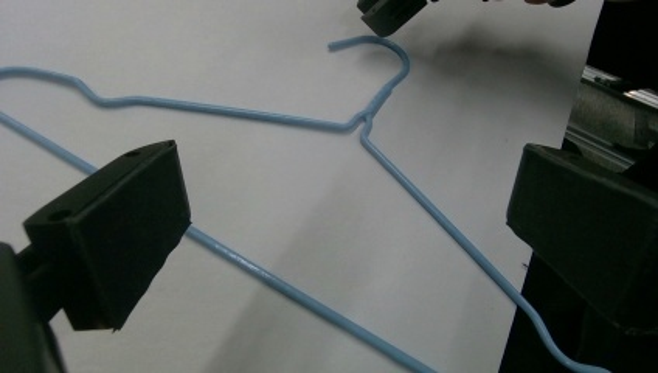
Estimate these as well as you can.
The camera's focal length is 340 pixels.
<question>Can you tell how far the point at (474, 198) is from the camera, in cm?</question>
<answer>It's 19.4 centimetres away.</answer>
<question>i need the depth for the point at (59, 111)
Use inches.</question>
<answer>7.3 inches.</answer>
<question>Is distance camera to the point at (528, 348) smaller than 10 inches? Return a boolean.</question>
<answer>true</answer>
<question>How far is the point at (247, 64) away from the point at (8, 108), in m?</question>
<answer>My estimate is 0.134 metres.</answer>
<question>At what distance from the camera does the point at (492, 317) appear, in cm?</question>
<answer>Its depth is about 15.9 centimetres.</answer>
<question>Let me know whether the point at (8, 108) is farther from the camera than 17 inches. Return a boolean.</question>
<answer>false</answer>
